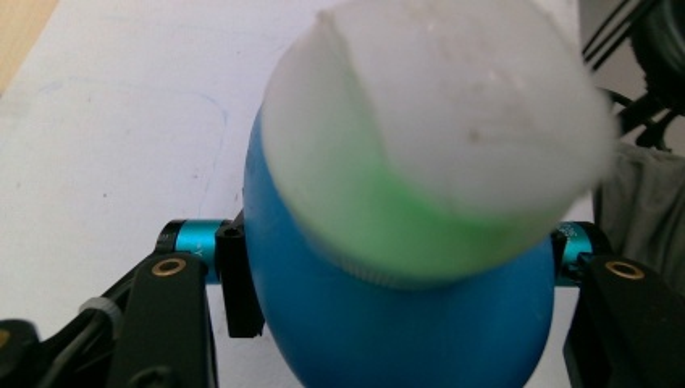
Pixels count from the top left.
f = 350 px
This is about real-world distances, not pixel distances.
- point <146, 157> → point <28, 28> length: 18.7 cm
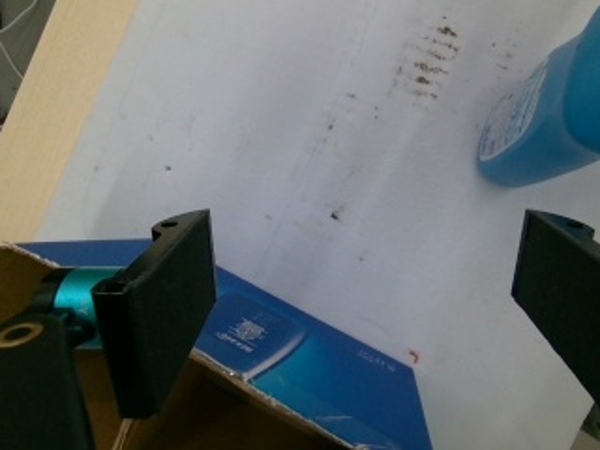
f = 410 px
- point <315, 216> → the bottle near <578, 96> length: 21.5 cm
